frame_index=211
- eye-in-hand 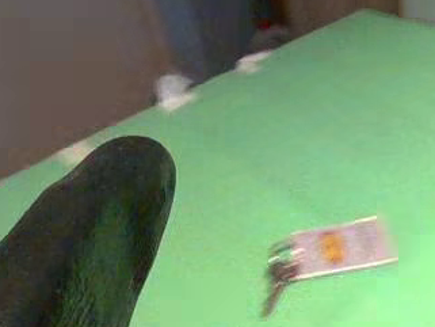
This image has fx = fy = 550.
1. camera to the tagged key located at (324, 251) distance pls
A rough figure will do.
0.47 m
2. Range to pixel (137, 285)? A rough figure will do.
0.09 m
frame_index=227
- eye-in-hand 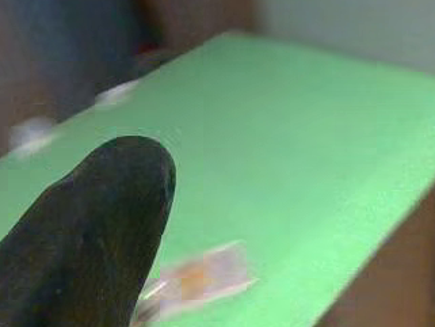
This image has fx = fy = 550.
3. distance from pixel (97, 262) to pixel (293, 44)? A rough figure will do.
0.83 m
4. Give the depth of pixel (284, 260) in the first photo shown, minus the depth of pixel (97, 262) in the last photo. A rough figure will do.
0.40 m
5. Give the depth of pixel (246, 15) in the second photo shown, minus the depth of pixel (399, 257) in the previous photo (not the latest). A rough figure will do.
0.47 m
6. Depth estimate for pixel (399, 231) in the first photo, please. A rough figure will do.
0.47 m
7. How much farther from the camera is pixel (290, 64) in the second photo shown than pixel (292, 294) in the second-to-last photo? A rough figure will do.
0.34 m
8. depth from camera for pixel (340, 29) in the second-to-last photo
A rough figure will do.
0.80 m
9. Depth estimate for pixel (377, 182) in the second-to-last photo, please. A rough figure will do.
0.52 m
